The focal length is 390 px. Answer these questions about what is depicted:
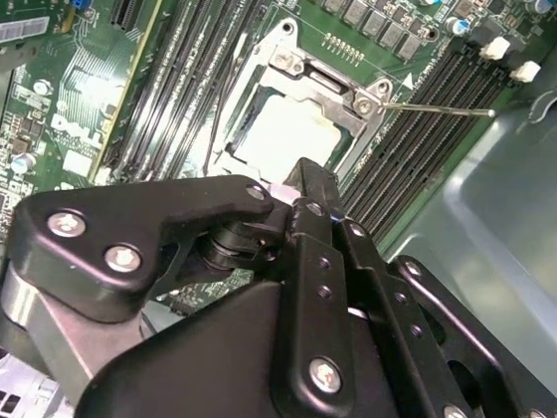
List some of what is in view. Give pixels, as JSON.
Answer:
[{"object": "thin bright wire lever", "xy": [445, 110]}]

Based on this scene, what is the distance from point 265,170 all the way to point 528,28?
149mm

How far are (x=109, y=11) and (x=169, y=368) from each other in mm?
180

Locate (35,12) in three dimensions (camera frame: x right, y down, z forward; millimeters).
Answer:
(-90, -73, 144)

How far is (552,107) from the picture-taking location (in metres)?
0.184

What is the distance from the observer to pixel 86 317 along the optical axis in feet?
0.222

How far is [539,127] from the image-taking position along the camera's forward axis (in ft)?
0.615

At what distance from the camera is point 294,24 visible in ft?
0.604

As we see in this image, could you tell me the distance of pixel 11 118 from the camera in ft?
0.673

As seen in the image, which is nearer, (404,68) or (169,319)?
(404,68)

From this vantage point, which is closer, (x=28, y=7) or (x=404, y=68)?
(x=28, y=7)

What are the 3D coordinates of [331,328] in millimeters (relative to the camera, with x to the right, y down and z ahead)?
(10, 22, 74)

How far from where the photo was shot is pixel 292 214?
0.387 feet

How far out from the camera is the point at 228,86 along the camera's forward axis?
0.197 meters

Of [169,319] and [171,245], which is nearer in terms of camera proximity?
[171,245]

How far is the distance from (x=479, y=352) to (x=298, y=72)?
0.486 feet

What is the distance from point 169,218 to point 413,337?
0.057 m

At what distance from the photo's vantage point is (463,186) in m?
0.221
